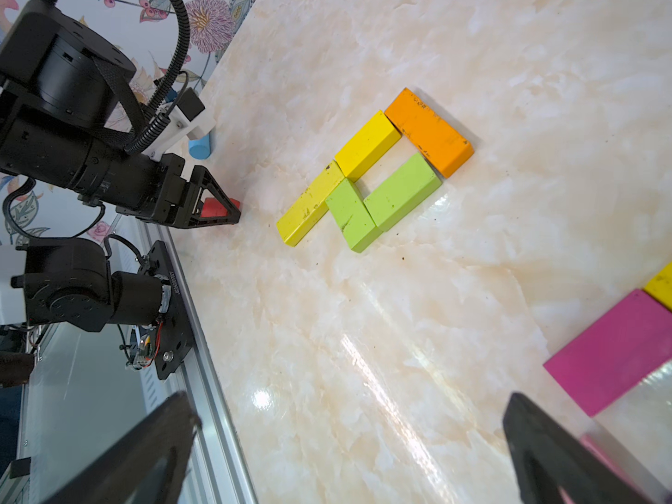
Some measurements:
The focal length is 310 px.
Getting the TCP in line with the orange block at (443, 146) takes 69 mm right and 41 mm up.
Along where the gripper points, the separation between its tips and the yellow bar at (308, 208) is 225 mm.
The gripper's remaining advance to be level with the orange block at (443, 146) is 185 mm.
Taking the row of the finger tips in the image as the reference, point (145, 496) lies below it.
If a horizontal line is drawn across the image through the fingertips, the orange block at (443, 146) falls above it.
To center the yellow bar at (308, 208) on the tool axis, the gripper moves 47 mm left and 23 mm down.
